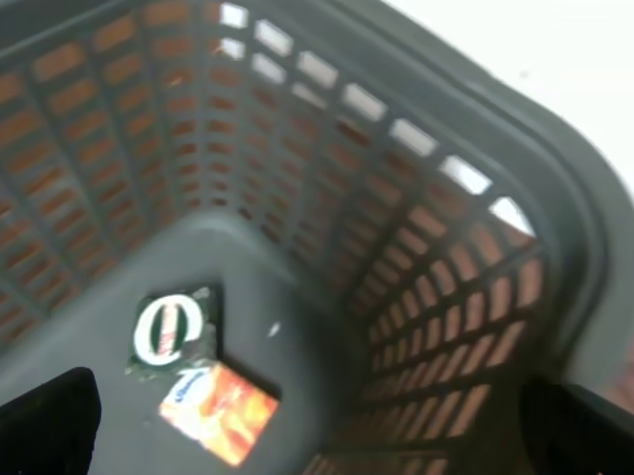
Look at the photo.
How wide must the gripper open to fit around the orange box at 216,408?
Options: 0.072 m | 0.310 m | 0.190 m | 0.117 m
0.072 m
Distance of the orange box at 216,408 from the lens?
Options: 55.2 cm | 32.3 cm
32.3 cm
